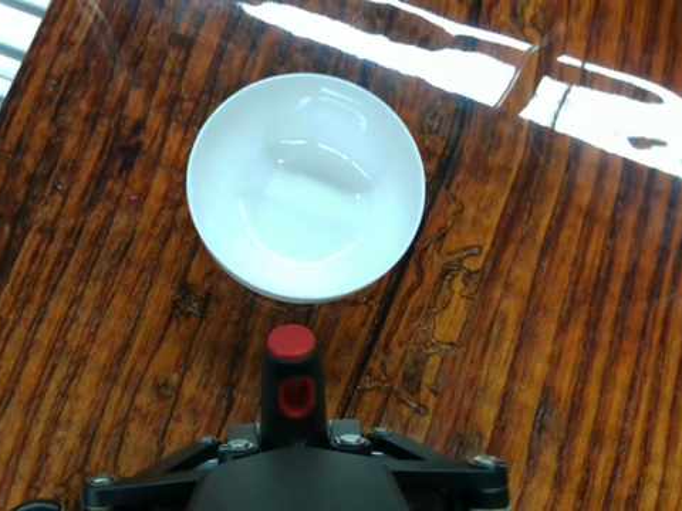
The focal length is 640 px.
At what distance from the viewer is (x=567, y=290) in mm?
500

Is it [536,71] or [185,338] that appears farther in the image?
[536,71]

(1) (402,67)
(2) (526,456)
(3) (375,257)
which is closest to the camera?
(3) (375,257)

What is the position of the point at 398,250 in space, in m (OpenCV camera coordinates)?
(0.037, -0.003, 0.418)

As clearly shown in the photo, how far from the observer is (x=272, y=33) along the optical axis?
51.7 centimetres

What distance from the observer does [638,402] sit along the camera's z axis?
19.29 inches

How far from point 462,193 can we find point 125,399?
29.4cm

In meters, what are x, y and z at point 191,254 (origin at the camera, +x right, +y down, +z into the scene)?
(-0.111, -0.001, 0.467)

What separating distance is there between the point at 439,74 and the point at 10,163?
340mm

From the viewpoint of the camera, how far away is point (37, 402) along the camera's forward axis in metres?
0.430

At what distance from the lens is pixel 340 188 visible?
0.481 meters

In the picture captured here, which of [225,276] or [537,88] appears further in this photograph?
[537,88]

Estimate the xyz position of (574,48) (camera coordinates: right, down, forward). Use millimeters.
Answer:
(193, -171, 550)

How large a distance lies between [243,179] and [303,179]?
46 millimetres

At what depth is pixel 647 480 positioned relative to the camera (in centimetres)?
47.2

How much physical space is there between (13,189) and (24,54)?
0.110 m

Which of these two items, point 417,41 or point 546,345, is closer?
point 546,345

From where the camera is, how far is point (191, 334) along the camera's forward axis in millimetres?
454

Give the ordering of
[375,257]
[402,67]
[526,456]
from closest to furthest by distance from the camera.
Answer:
[375,257]
[526,456]
[402,67]

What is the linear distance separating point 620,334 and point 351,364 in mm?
207

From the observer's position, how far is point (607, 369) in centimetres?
49.2

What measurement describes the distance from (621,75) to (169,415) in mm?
450

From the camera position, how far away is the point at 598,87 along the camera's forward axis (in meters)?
0.545
